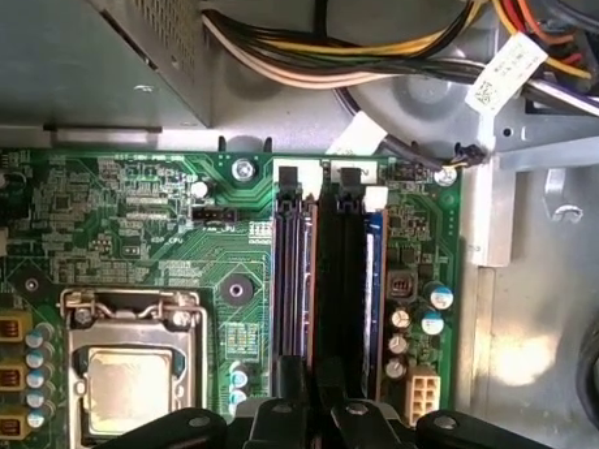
What is the true 3D distance from the power supply box at pixel x=46, y=9 to the green motherboard at pixel x=112, y=216? -> 0.125 m
How far are the square CPU at pixel x=129, y=387 and the spot at pixel x=90, y=296 from each other? -> 0.036 m
The square CPU at pixel x=129, y=387 is how far from the camera? -> 0.182 m
What's the depth to the power supply box at pixel x=46, y=9? -> 0.065 m
Can you measure the spot at pixel x=50, y=76 to the spot at pixel x=403, y=136? -> 0.129 m
Would you say the spot at pixel x=90, y=296 sits under 0.43 m away from the camera? (Y/N) -> Y
What's the depth to the green motherboard at pixel x=112, y=216? -> 0.182 m
From the camera, how far is the spot at pixel x=515, y=247? -> 0.209 m
